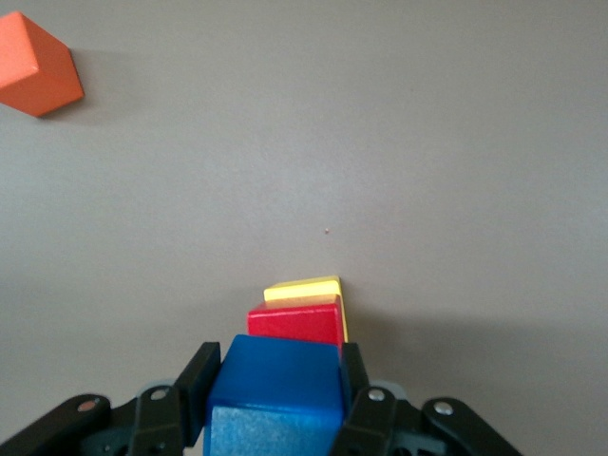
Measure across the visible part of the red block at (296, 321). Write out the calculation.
True span ~ 5.0 cm
Endpoints: (247, 321), (341, 321)
Span in the image = 341 - 247 = 94 px
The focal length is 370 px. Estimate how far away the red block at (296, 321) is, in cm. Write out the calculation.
Depth = focal length * true span / span in the image = 370 * 5.0 / 94 = 19.7 cm
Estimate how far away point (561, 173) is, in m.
0.28
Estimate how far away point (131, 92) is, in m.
0.32
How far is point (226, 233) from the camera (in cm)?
30.3
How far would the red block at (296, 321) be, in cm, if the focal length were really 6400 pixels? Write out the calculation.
Depth = focal length * true span / span in the image = 6400 * 5.0 / 94 = 340.4 cm
